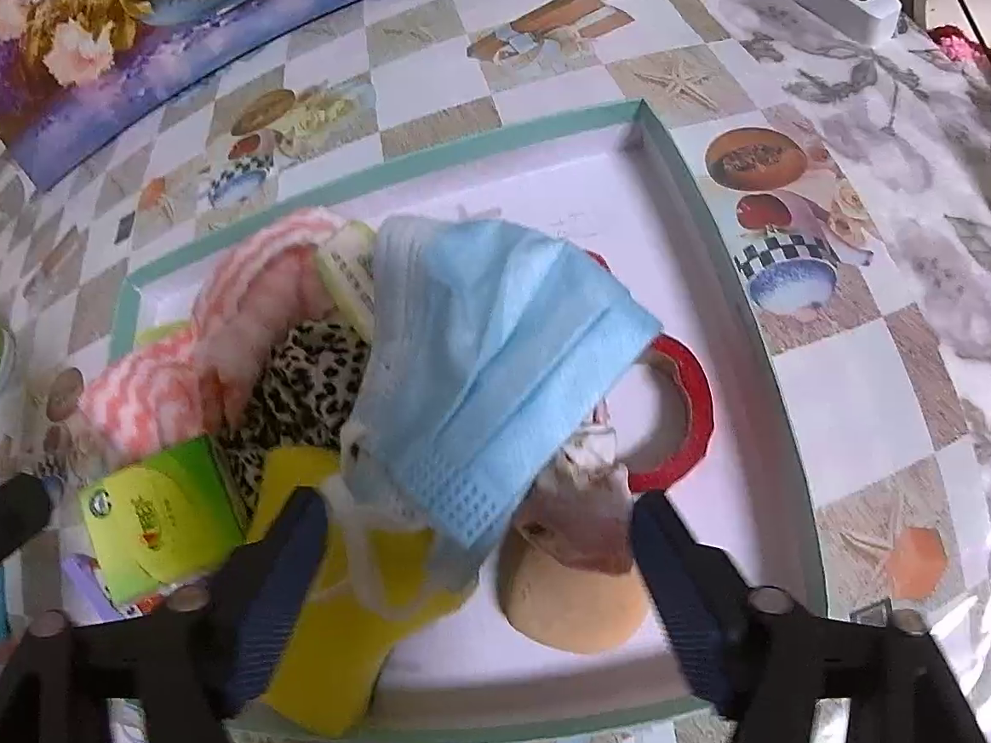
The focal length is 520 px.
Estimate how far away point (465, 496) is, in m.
0.108
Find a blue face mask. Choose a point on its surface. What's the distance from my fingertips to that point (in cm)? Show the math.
Where the fingertips would meet: at (477, 498), depth ≈ 12.9 cm
Blue face mask: at (504, 333), depth ≈ 12.1 cm
Ahead = object depth − fingertip depth = 12.1 − 12.9 = -0.8 cm
Right of the fingertips ≈ 0.6 cm
Down from the fingertips ≈ -4.2 cm
Distance = √(ahead² + right² + down²) = √((-0.8)² + 0.6² + (-4.2)²) = 4.3 cm
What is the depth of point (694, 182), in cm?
18.3
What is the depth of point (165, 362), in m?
0.213
